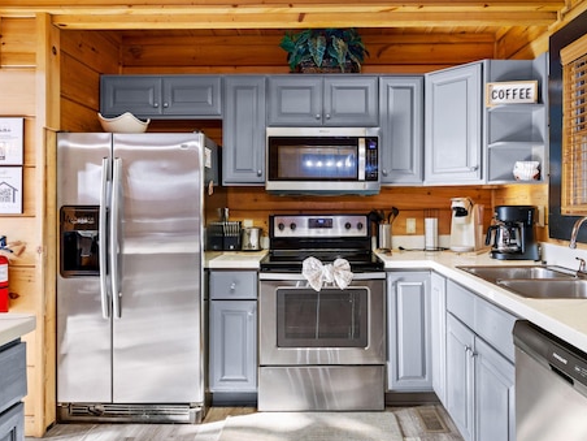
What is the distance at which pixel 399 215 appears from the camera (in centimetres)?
335

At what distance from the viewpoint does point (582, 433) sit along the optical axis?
3.75 feet

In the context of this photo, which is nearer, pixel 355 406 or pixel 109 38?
pixel 355 406

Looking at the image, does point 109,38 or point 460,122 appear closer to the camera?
point 460,122

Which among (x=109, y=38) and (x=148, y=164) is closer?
(x=148, y=164)

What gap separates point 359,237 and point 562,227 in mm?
1273

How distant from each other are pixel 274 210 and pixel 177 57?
1392 mm

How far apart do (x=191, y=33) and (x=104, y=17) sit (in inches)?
31.6

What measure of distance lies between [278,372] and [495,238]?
1524mm

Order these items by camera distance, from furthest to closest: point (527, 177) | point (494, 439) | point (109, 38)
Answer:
point (109, 38), point (527, 177), point (494, 439)

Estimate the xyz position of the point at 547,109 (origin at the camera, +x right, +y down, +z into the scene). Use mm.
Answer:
(1453, -631, 2461)

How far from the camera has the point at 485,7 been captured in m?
2.40

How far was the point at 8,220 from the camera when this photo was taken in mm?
2648

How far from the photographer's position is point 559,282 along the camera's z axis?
195 centimetres

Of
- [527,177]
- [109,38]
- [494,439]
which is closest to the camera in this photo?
[494,439]

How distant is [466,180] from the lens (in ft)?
8.95

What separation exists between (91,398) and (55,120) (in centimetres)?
162

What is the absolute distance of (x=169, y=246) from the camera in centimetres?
262

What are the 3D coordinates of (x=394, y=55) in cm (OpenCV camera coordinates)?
(77, -126, 336)

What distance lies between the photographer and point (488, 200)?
10.8 feet

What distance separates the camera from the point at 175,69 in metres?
3.48

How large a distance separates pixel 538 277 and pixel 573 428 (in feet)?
3.76

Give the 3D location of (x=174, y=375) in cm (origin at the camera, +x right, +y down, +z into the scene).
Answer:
(-69, 90, 266)
